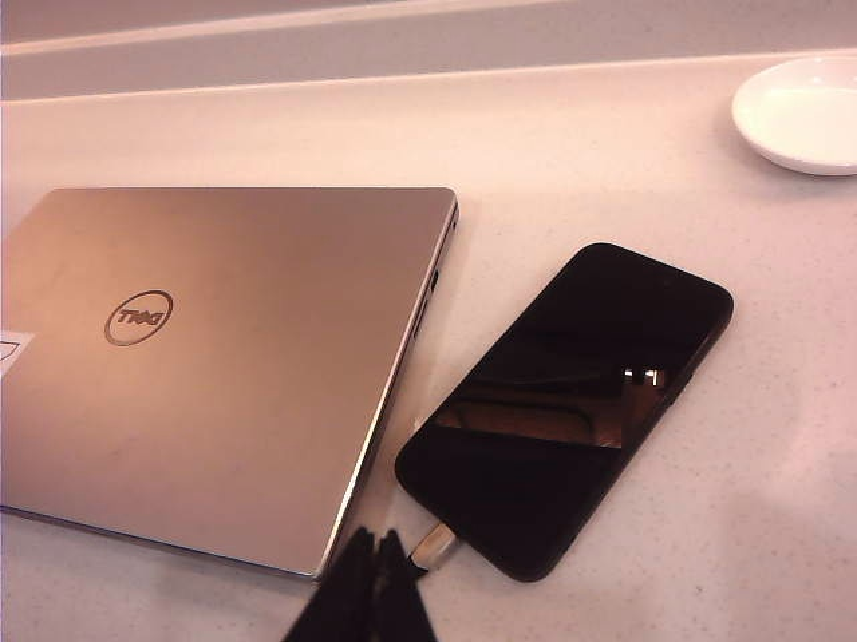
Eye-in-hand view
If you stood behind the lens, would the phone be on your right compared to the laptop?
Yes

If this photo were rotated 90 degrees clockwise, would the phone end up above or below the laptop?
Below

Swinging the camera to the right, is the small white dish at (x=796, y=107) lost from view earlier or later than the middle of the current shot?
Later

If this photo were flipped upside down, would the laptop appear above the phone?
No

